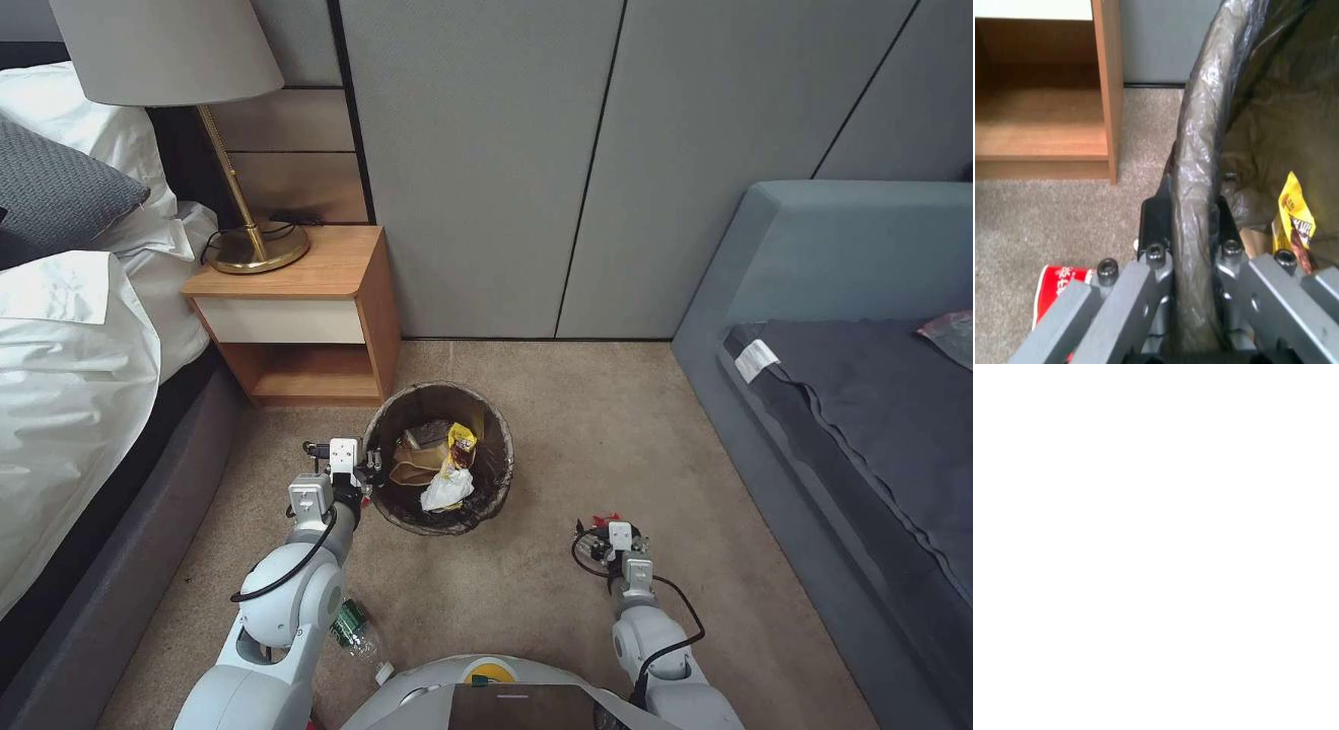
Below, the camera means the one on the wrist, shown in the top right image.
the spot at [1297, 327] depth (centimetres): 7
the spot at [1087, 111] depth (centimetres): 60
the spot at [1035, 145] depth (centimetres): 53
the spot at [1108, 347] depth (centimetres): 7
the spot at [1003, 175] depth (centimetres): 56
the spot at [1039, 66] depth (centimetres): 70
